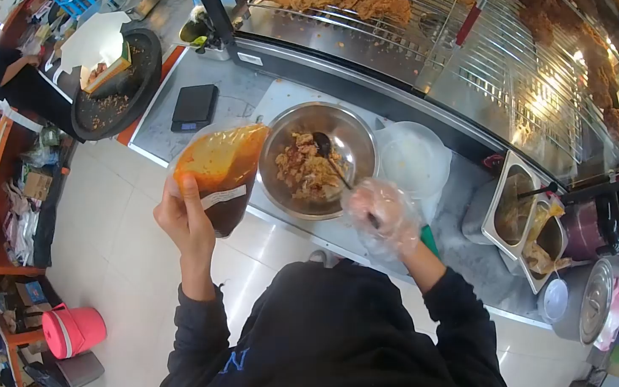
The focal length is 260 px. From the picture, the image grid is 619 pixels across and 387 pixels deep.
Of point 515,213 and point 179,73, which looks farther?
point 179,73

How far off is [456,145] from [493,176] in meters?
0.11

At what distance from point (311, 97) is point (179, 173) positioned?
41.5cm

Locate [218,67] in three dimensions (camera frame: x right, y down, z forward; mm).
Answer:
(-237, -331, 603)

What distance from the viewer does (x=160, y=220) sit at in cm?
23.4

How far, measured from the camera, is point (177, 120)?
1.851ft

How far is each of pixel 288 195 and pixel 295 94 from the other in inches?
9.30

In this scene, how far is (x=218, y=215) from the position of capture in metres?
0.31

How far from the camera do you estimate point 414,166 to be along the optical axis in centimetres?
50.4

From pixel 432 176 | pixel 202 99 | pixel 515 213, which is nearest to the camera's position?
pixel 515 213

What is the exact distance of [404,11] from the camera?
0.36 metres

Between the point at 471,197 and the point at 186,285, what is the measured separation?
0.56 meters

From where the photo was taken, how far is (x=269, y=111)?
0.56 meters

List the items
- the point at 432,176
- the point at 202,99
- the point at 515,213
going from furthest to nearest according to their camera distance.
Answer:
the point at 202,99 > the point at 432,176 > the point at 515,213

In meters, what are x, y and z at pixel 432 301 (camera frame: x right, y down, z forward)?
(0.199, 0.176, 0.364)

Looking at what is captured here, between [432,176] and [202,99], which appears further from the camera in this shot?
[202,99]

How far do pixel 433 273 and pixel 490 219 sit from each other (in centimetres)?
13.5

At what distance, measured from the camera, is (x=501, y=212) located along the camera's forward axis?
1.278 feet

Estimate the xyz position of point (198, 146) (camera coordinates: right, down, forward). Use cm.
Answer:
(-10.2, -4.2, 22.3)

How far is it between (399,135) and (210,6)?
45.3 cm

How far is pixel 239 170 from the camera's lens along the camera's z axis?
0.28 meters

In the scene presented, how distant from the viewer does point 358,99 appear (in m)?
0.53

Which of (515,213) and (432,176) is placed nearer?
(515,213)
